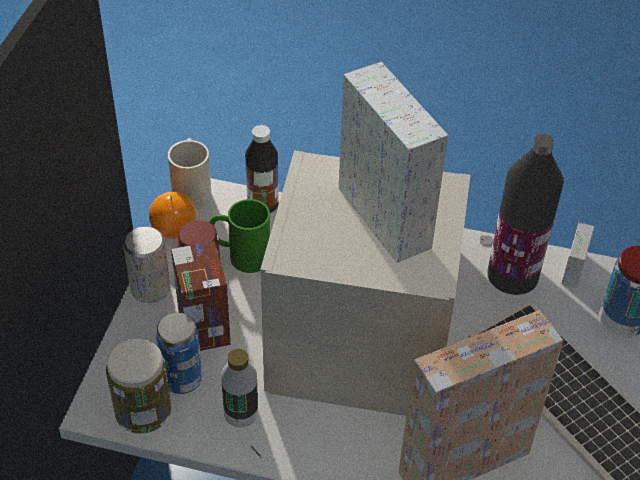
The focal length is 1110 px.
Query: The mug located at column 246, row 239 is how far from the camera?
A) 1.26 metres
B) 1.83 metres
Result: B
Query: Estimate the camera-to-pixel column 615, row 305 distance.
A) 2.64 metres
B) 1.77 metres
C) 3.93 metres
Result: B
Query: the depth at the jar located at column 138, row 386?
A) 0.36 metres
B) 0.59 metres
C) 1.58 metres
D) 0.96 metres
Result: C
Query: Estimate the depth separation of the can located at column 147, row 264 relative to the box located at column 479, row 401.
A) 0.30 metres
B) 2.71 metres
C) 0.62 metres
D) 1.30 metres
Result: A
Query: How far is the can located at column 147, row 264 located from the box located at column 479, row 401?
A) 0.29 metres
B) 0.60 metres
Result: B
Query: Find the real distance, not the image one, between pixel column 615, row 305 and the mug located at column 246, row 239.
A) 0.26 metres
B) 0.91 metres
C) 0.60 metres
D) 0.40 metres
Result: C
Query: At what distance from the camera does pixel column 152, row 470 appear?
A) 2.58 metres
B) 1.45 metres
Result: A
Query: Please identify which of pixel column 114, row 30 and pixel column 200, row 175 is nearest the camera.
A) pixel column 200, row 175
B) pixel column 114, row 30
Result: A
